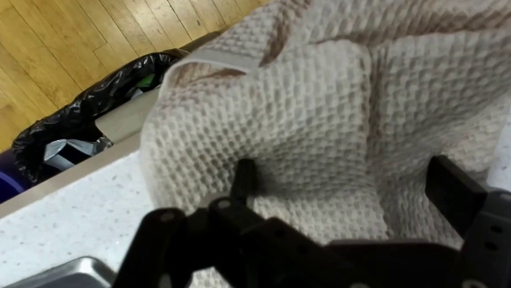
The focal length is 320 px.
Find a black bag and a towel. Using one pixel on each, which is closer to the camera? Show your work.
Black bag: at (97, 95), depth ≈ 51.8 cm
Towel: at (322, 124), depth ≈ 12.7 cm
Compare the depths: 12.7 < 51.8
Closer: towel
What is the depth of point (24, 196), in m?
0.18
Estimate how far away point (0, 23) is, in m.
1.01
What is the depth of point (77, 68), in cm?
106.5
